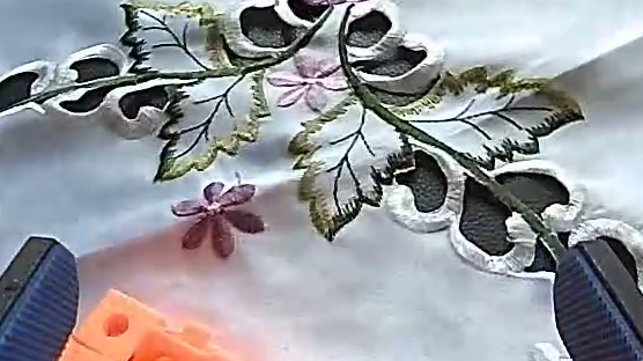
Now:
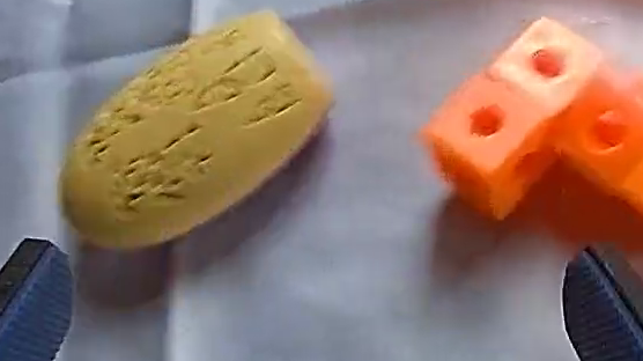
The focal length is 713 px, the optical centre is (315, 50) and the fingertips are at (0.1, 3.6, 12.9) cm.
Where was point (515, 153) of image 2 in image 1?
out of view
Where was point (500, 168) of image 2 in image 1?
out of view
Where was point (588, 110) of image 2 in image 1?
[147, 357]
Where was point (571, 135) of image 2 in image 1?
out of view
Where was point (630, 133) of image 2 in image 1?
out of view
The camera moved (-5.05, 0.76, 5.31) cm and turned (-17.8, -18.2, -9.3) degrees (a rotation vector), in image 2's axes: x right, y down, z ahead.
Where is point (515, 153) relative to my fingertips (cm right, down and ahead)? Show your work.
Same point in image 1: out of view, so can't triangulate
Estimated depth ≈ 14.0 cm
Right of the camera ≈ 4.1 cm
Down from the camera ≈ 2.1 cm
Offset = (right, down, depth) − fingertips = (4.1, 2.1, 14.0) − (0.1, 3.6, 12.9) = (4.0, -1.5, 1.1) cm
Between the fingers? maybe
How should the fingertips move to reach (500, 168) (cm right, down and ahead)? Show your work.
Same point in image 1: out of view, so can't triangulate
Estimated depth ≈ 13.9 cm
Right of the camera = (x − centre x) × depth / focal length = (500 − 315) × 13.9 / 713 = 3.6 cm
Down from the camera = (y − centre y) × depth / focal length = (168 − 50) × 13.9 / 713 = 2.3 cm
Offset = (right, down, depth) − fingertips = (3.6, 2.3, 13.9) − (0.1, 3.6, 12.9) = (3.5, -1.3, 1.0) cm
Between the fingers? maybe
